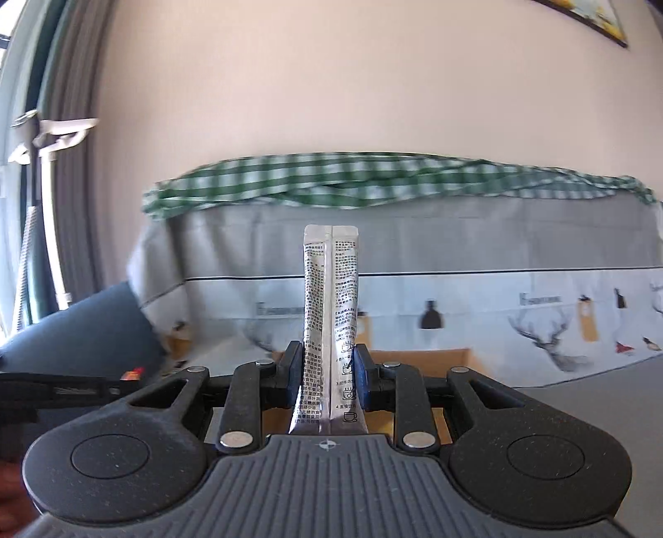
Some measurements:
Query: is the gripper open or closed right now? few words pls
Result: Closed on a slim packet
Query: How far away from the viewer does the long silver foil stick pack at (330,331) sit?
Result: 12.1 cm.
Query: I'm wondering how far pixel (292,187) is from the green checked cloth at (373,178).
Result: 18.1 cm.
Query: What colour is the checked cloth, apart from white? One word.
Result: Green
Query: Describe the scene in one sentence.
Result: A dark gripper is holding up a slim printed packet in front of a grey cover with a printed band and a checked cloth along its top, against a plain wall.
